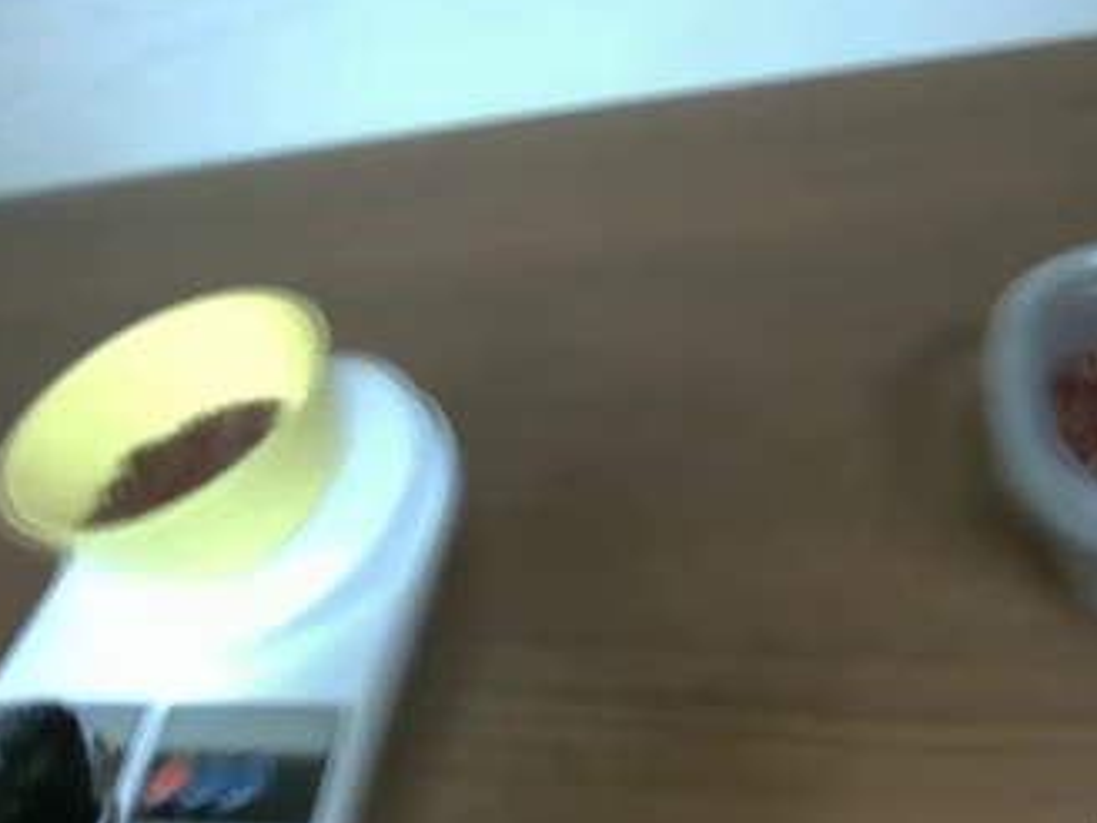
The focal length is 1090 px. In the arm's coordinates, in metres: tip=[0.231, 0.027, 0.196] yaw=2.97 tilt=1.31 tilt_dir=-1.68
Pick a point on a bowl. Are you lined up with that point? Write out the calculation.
Bowl: pixel (232, 349)
Where the gripper would land if it went straight down: below the image
Offset right in the image: about -0.193 m
Offset up in the image: about 0.281 m
Image right, in the arm's axes = (cos(yaw), sin(yaw)) = (cos(2.97), sin(2.97)) = (-0.985, 0.171)
Image up, in the arm's axes = (-sin(yaw), cos(yaw)) = (-0.171, -0.985)
Move = offset right * image right + offset up * image up = -0.193 * (-0.985, 0.171) + 0.281 * (-0.171, -0.985) = (0.142, -0.310) m
Goal = tip + move = (0.231, 0.027) + (0.142, -0.310) = (0.373, -0.283) m
Distance to move = sqrt(0.142^2 + (-0.310)^2) = 0.341 m
Lined up (within 0.02 m)? 0.341 >= 0.02, so no
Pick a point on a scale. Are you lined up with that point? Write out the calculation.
Scale: pixel (232, 674)
Where the gripper would land if it went straight down: below the image
Offset right in the image: about -0.179 m
Offset up in the image: about 0.160 m
Image right, in the arm's axes = (cos(yaw), sin(yaw)) = (cos(2.97), sin(2.97)) = (-0.985, 0.171)
Image up, in the arm's axes = (-sin(yaw), cos(yaw)) = (-0.171, -0.985)
Move = offset right * image right + offset up * image up = -0.179 * (-0.985, 0.171) + 0.160 * (-0.171, -0.985) = (0.149, -0.188) m
Goal = tip + move = (0.231, 0.027) + (0.149, -0.188) = (0.380, -0.161) m
Distance to move = sqrt(0.149^2 + (-0.188)^2) = 0.240 m
Lined up (within 0.02 m)? 0.240 >= 0.02, so no
